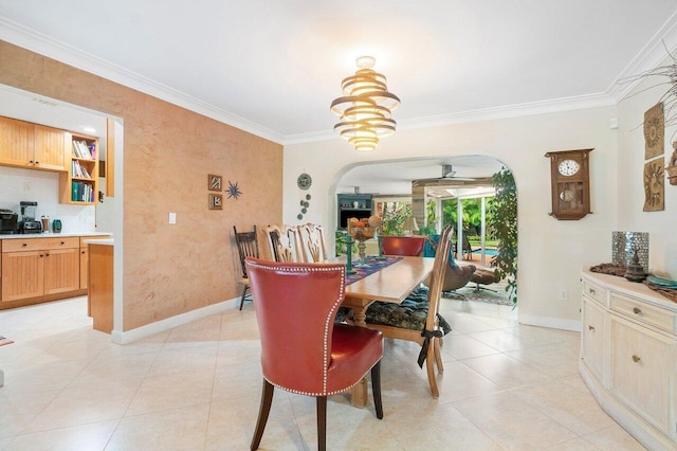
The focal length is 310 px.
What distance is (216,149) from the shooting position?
3.87 meters

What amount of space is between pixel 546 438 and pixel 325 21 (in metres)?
2.78

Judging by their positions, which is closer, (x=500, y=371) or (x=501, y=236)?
(x=500, y=371)

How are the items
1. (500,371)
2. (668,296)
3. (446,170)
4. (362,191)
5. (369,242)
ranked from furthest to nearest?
(362,191) → (369,242) → (446,170) → (500,371) → (668,296)

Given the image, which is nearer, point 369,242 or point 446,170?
point 446,170

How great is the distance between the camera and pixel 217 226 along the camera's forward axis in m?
3.91

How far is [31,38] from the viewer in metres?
2.25

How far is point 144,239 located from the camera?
3061 mm

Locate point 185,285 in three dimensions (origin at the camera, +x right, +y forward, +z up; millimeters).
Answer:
(-1702, 3506, -665)

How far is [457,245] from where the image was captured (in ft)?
30.3

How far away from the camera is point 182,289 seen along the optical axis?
3467 mm

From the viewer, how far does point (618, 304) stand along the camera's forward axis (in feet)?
6.06

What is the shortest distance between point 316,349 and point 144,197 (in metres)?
2.55

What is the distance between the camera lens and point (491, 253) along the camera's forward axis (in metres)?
9.65

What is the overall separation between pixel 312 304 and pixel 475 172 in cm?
695

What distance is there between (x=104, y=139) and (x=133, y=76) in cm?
285

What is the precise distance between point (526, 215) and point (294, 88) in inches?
115

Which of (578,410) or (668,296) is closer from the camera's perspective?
(668,296)

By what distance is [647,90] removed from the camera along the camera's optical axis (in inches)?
103

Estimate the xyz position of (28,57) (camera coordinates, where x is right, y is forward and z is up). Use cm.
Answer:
(-225, 229, 122)

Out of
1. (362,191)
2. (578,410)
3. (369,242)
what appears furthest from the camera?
(362,191)

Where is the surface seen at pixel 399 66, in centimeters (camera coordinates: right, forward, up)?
(52, 268, 135)

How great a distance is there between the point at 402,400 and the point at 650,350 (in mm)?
1352
